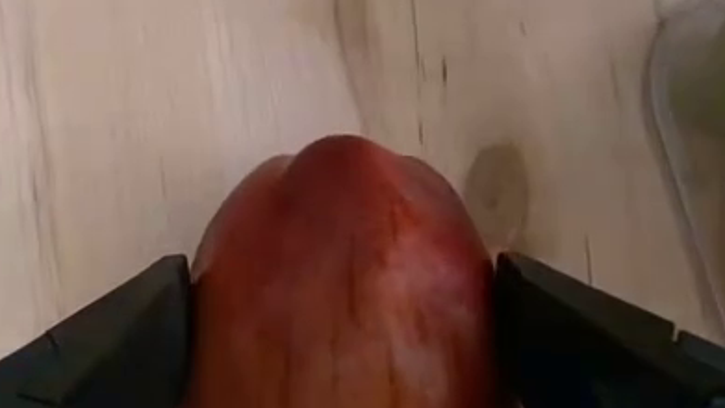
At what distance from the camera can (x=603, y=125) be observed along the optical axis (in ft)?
0.412

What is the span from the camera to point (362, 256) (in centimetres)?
8.5

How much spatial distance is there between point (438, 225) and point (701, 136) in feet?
0.225

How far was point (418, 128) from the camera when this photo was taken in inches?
4.78

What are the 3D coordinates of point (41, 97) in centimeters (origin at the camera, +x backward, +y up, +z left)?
(-11.2, 2.1, 6.4)

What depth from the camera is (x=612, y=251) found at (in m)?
0.128

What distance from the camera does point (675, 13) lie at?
12.6 centimetres

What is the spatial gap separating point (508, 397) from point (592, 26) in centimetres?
7.4

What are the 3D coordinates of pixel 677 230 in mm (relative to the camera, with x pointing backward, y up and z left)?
(-129, -5, -63)

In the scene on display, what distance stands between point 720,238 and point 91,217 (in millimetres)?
127

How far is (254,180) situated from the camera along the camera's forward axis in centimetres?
10.0

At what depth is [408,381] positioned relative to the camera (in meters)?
0.083

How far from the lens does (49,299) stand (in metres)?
0.115

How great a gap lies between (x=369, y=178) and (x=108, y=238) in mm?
58

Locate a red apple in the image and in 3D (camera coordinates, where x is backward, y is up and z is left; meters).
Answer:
(338, 329), at (-0.082, -0.017, 0.003)

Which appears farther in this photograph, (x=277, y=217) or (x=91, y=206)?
(x=91, y=206)

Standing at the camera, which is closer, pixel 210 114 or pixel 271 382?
pixel 271 382
